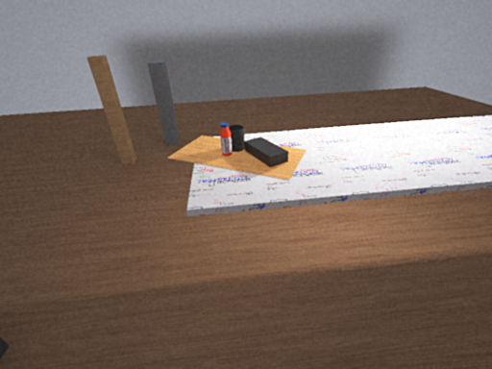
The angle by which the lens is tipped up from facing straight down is 58°.
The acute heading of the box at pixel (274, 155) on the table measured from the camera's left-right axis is 59°.
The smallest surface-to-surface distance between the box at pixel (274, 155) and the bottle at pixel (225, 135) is 61 mm.
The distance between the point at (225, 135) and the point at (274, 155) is 228 mm.
